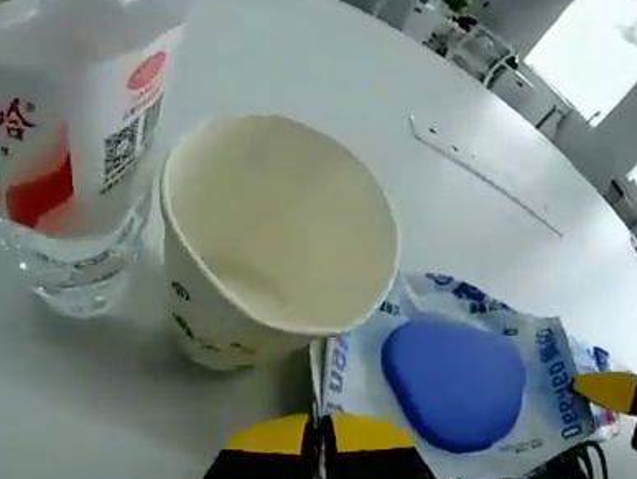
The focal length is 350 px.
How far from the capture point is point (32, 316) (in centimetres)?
10.3

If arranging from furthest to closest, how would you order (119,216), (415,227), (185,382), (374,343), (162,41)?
(415,227) → (374,343) → (185,382) → (119,216) → (162,41)

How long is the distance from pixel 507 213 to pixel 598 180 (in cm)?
142.7

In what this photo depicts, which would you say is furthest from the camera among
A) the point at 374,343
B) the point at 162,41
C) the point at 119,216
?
the point at 374,343

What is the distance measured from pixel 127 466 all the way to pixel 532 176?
634 millimetres

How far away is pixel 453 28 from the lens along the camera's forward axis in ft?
8.351

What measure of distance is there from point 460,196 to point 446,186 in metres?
0.017

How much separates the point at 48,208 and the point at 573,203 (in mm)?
812

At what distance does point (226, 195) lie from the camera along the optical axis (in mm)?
116

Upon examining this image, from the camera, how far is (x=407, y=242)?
9.11 inches

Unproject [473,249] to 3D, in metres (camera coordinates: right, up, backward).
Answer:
(0.128, -0.007, -0.268)

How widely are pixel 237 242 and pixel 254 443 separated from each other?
0.255ft

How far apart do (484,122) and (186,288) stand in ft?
2.035

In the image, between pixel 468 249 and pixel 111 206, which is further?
pixel 468 249

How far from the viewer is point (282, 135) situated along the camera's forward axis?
0.109m

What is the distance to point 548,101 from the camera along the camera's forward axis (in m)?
2.759

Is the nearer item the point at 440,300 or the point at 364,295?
the point at 364,295

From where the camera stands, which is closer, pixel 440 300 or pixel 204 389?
pixel 204 389

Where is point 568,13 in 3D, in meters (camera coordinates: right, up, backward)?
(2.872, 2.694, -2.588)

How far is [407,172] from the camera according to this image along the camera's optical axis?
29.2 centimetres

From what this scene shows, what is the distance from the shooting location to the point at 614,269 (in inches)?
20.71

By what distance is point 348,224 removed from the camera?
11.1cm

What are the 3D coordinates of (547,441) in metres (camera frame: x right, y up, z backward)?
(0.139, -0.120, -0.149)
